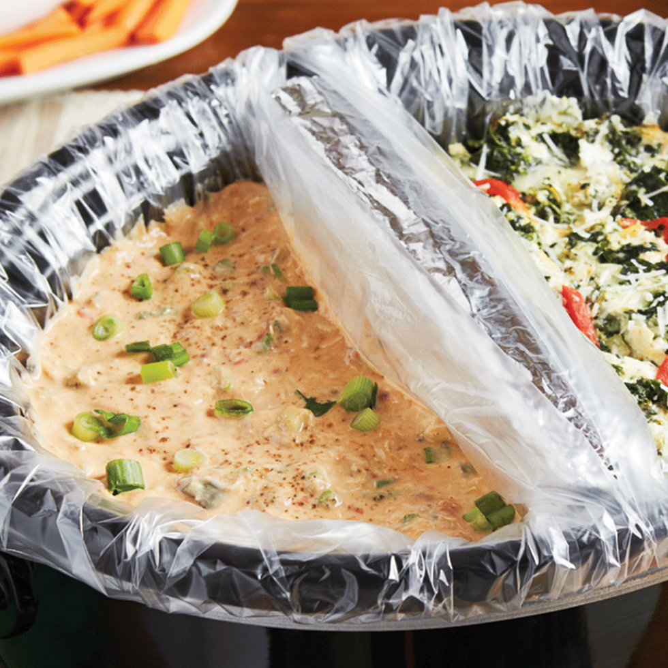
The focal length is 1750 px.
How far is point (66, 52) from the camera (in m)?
0.88
